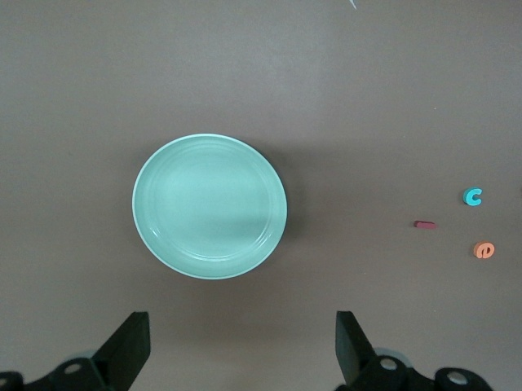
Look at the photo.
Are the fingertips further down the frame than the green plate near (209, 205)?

Yes

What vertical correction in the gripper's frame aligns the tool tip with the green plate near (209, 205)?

Up 1.2 inches

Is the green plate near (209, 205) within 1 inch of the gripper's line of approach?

No

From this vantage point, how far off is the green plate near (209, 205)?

16.9 inches

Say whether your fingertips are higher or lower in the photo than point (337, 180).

Lower

